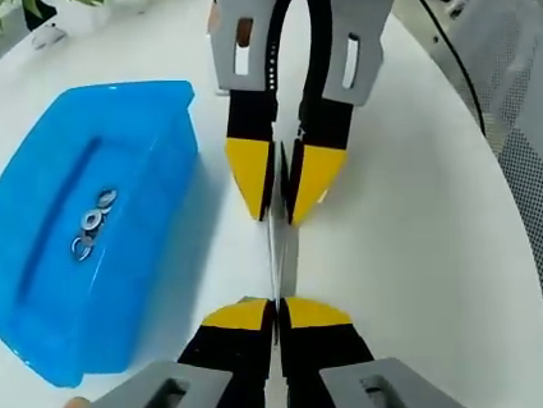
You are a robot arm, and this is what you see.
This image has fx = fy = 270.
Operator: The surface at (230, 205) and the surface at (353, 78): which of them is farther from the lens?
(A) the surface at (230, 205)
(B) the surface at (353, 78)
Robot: A
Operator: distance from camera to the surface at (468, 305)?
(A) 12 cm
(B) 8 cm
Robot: A
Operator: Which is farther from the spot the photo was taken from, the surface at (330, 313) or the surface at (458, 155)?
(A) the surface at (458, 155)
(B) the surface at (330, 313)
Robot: A
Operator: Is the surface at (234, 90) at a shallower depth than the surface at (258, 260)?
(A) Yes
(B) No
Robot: A
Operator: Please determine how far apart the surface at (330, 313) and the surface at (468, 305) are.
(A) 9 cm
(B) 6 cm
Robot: A
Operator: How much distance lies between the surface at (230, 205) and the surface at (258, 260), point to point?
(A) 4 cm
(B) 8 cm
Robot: A
